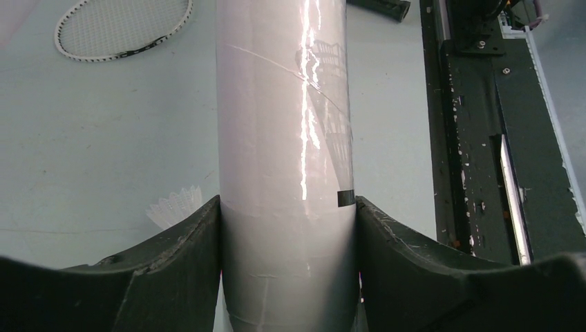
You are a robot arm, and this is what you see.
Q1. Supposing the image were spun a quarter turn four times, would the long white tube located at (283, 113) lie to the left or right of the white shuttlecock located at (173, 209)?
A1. right

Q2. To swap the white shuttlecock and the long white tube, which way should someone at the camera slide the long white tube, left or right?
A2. left

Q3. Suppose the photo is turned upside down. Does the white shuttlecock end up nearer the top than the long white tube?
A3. yes

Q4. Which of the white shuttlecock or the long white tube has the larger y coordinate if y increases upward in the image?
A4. the long white tube

